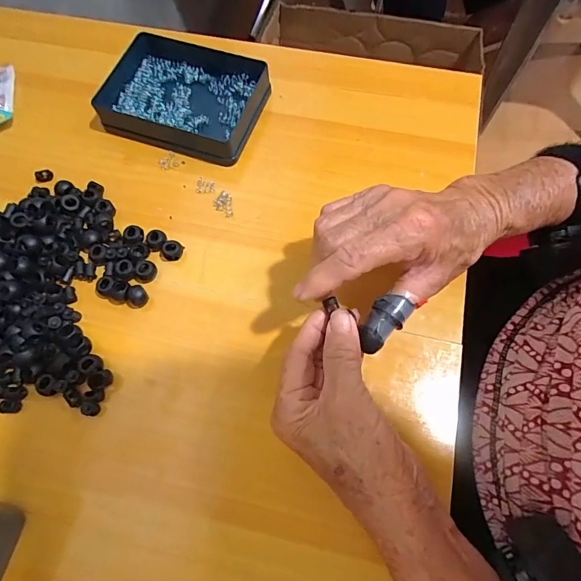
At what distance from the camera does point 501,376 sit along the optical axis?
309 mm

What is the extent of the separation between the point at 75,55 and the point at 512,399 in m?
0.558

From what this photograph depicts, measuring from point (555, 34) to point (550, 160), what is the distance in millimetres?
1153

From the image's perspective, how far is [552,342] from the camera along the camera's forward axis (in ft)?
0.967

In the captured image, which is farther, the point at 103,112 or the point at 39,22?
the point at 39,22

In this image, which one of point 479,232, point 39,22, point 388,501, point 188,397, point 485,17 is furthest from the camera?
point 485,17

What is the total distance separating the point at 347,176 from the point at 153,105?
213 mm

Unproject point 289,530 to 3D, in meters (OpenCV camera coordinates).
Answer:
(-0.001, 0.165, 0.269)

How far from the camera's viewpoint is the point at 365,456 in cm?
20.6

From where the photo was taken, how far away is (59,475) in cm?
28.7

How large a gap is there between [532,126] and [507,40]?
0.251 metres

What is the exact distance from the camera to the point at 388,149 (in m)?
0.382

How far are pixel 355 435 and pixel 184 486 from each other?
0.147 meters

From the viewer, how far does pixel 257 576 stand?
260 millimetres

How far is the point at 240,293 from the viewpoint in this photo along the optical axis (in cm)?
33.3

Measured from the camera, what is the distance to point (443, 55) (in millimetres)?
840

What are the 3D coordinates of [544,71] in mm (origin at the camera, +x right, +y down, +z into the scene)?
(731, -631, 1124)

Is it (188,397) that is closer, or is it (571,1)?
(188,397)

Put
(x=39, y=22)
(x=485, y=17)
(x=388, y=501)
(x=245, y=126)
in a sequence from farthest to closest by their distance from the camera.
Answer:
(x=485, y=17), (x=39, y=22), (x=245, y=126), (x=388, y=501)

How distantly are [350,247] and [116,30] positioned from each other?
0.423 metres

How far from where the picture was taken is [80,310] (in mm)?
328

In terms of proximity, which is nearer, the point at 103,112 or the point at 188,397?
the point at 188,397

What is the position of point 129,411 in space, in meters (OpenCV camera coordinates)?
(-0.126, 0.094, 0.303)
